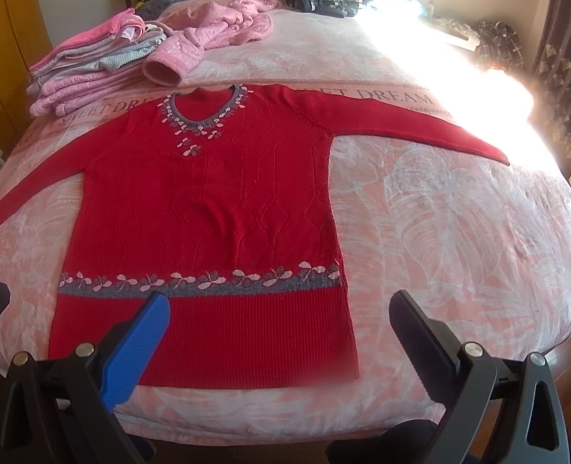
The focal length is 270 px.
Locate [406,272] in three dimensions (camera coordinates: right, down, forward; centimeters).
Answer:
(15.3, 5.2, 31.3)

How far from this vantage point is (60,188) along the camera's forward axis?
0.38 m

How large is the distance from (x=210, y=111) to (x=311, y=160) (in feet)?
0.78

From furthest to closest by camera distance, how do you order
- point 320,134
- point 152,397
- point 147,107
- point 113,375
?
1. point 147,107
2. point 320,134
3. point 152,397
4. point 113,375

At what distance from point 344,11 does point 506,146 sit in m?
1.06

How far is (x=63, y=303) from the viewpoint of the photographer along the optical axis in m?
0.27

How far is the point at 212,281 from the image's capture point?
0.31 m

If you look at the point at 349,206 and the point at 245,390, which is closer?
the point at 245,390

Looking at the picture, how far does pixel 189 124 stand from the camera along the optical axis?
457 mm

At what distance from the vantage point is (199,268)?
31.6 cm

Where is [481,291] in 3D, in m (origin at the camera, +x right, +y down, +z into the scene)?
(0.269, 0.084, 0.291)

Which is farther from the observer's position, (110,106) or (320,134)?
(110,106)

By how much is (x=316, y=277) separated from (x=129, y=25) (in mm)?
746

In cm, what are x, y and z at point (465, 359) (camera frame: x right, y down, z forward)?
(5.7, 4.1, 6.4)

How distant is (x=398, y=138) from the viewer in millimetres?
450

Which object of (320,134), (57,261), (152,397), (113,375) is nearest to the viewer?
(113,375)

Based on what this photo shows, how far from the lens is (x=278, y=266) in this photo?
0.32 m

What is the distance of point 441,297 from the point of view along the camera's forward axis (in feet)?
0.96

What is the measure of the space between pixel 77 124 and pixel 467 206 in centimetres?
86.6

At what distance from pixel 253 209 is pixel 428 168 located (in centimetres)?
30.7

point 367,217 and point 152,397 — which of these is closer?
point 152,397

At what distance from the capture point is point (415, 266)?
318 millimetres

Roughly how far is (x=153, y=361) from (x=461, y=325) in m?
0.37
